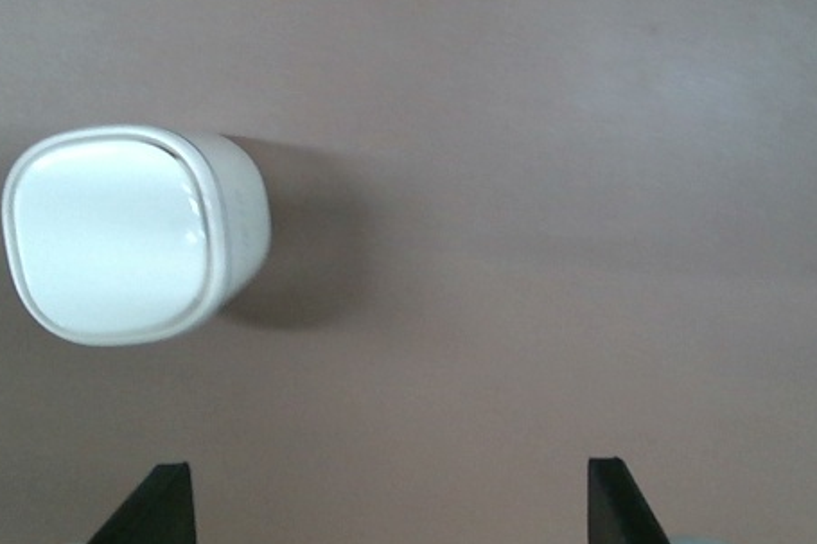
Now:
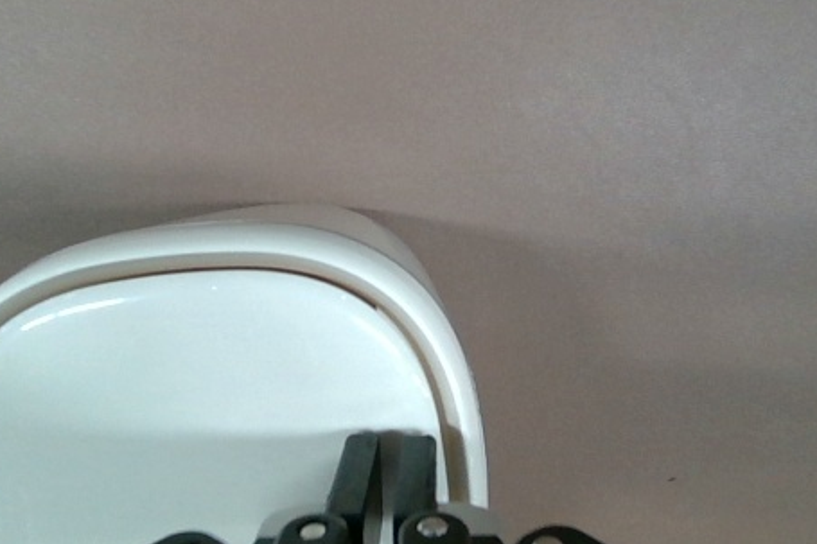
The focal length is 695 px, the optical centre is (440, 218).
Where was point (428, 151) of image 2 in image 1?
[261, 103]
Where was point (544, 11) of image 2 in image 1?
[320, 25]
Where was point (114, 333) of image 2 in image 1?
[74, 162]
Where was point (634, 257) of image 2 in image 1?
[377, 160]
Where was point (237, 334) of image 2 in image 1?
[120, 163]
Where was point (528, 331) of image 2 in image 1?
[321, 202]
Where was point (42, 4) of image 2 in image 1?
[62, 30]
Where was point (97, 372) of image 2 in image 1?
[69, 179]
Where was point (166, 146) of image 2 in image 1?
[126, 103]
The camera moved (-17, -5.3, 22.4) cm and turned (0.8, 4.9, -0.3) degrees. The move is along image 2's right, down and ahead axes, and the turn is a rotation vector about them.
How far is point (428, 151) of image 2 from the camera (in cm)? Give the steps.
Match in image 1: (261, 103)
Lens distortion: small
Corrected for the turn = (261, 103) rotated by (-0.8, -4.9, 0.3) degrees = (197, 109)
Shift in x = 197 - 428 = -231 px
Pixels from centre = 197 - 440 = -243 px
Depth = (focal length × move right - pixels from centre × move ahead) / shift = (695 × (-17) - (-243) × 22.4) / (-231) = (-11815 - (-5443.2)) / (-231) = -6371.8 / (-231) = 27.6 cm
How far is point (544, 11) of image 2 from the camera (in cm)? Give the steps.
Match in image 1: (320, 25)
Lens distortion: small
Corrected for the turn = (320, 25) rotated by (-0.8, -4.9, 0.3) degrees = (259, 31)
Shift in x = 259 - 544 = -285 px
Pixels from centre = 259 - 440 = -181 px
Depth = (focal length × move right - pixels from centre × move ahead) / shift = (695 × (-17) - (-181) × 22.4) / (-285) = (-11815 - (-4054.4)) / (-285) = -7760.6 / (-285) = 27.2 cm
